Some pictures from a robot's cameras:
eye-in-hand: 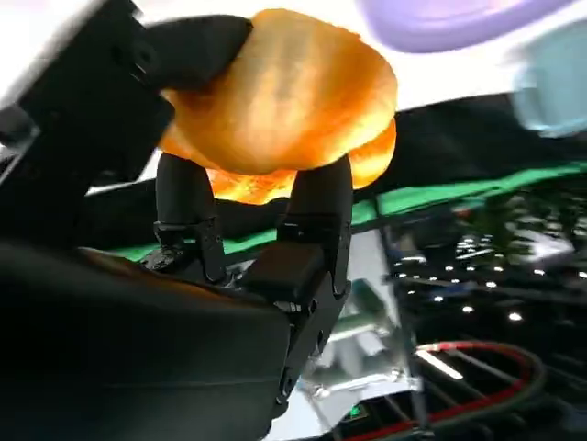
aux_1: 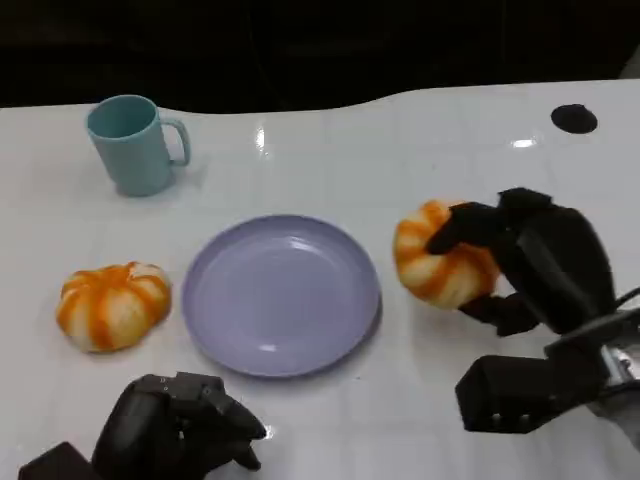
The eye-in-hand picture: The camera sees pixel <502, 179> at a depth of 863 mm.
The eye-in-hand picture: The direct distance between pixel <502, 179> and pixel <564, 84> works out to 554 mm.
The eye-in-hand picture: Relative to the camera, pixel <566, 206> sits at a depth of 3673 mm.
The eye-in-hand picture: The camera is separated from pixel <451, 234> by 3156 mm.
